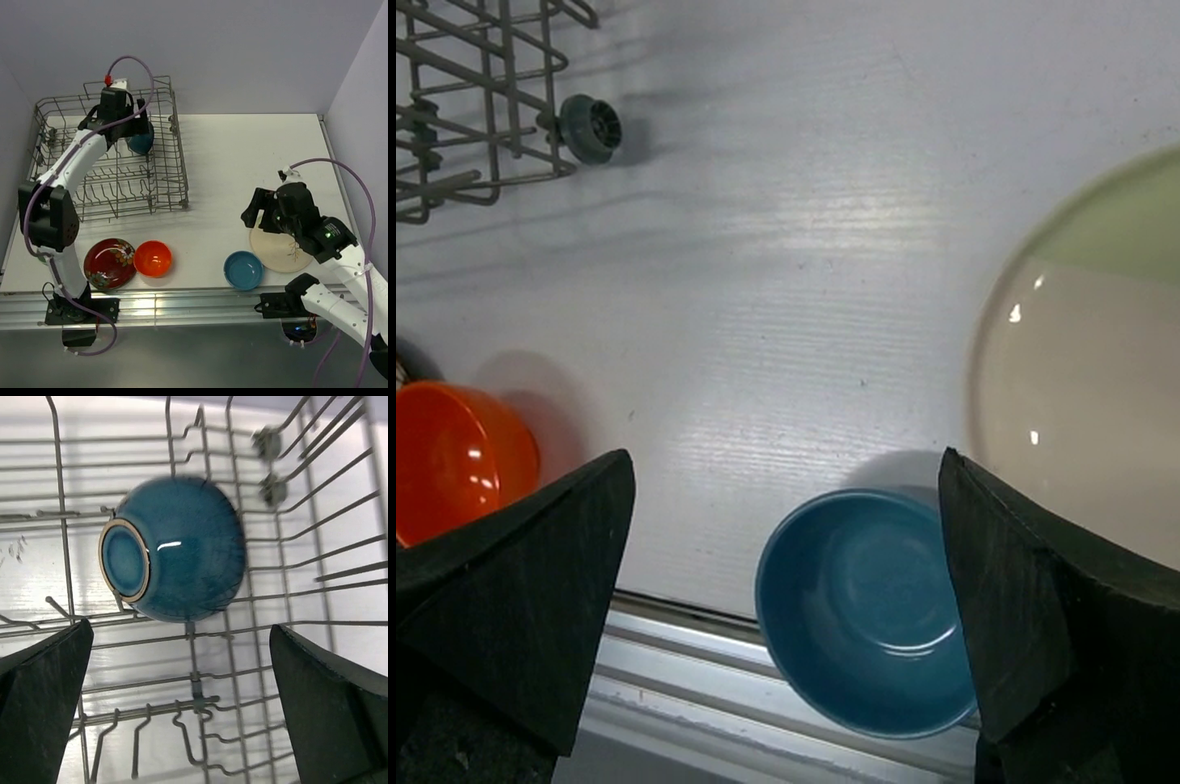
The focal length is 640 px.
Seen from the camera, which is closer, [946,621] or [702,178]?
[946,621]

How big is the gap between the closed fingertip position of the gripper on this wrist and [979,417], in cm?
17.3

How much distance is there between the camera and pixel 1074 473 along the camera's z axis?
281 mm

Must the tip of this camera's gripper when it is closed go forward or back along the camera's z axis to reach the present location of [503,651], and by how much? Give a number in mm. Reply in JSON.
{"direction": "back", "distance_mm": 62}

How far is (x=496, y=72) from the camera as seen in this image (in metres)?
0.392

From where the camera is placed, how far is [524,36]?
0.360 m

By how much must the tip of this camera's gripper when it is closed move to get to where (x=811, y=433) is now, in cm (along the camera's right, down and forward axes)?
(1.4, 0.4, 18.9)

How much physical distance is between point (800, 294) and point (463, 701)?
10.77 inches

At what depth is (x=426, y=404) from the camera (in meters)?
0.397

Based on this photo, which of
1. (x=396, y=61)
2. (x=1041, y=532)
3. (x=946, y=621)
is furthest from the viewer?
(x=396, y=61)

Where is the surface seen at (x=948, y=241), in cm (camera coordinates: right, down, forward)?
(7.6, -7.0, 29.9)

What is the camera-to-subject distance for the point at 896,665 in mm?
320

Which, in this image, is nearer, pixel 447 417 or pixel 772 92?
pixel 772 92

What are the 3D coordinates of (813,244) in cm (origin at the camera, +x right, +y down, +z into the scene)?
(1.3, -7.6, 32.8)

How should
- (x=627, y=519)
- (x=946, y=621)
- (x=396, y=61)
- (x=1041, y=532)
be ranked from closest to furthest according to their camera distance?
(x=1041, y=532)
(x=627, y=519)
(x=946, y=621)
(x=396, y=61)

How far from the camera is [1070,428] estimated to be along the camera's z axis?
0.918 ft

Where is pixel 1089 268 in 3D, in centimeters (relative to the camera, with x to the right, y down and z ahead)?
(12.9, -5.3, 27.0)

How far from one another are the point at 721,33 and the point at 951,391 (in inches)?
8.77

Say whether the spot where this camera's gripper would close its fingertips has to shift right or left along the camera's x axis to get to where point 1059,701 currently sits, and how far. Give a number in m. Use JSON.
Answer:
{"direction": "right", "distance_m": 0.034}

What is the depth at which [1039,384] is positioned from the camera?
284 millimetres

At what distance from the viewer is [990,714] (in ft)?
0.345

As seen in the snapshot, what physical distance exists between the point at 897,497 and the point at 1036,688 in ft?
0.647

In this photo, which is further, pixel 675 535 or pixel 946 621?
pixel 675 535

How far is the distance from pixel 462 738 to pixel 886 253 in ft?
0.893

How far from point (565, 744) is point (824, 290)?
0.824ft

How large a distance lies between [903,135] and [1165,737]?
290mm

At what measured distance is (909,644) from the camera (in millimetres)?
322
